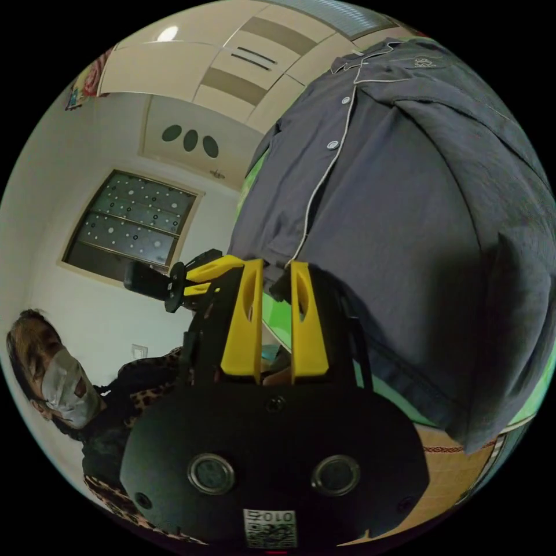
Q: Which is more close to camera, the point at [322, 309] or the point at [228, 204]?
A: The point at [322, 309].
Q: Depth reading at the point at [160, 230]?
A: Depth: 5.7 ft.
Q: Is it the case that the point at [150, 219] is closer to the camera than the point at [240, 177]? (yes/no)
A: Yes.
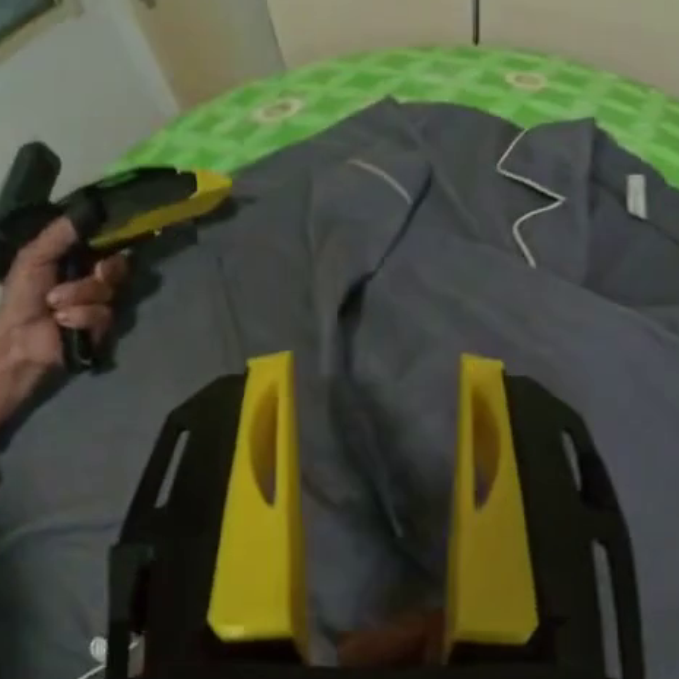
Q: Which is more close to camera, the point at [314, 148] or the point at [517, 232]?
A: The point at [517, 232].
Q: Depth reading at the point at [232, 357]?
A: Depth: 0.8 ft.
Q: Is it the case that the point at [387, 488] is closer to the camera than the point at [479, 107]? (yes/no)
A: Yes.
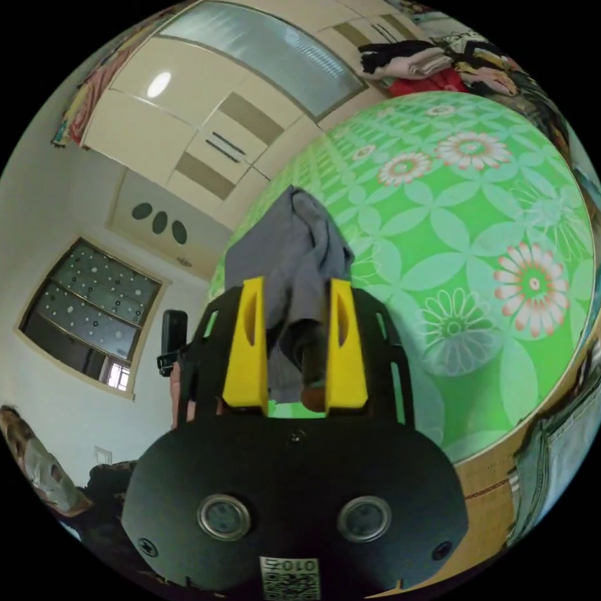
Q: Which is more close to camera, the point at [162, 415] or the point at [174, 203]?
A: The point at [162, 415].
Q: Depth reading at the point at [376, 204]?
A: Depth: 0.8 ft.
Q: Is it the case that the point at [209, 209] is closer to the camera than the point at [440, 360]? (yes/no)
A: No.
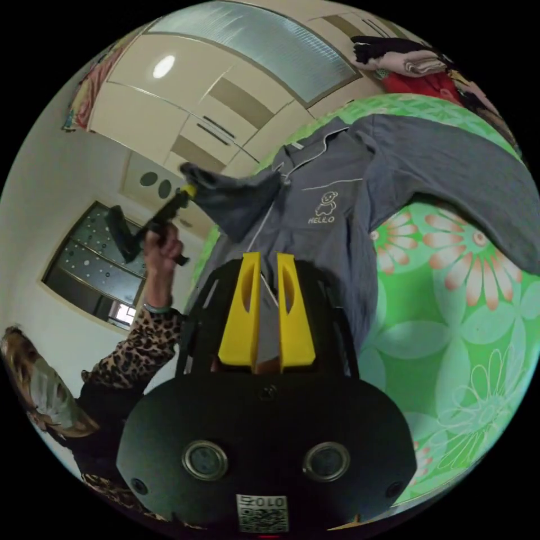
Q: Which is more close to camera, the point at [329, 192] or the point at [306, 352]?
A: The point at [306, 352].
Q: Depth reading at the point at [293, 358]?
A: Depth: 0.2 ft.
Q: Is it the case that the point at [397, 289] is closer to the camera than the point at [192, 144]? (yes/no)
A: Yes.
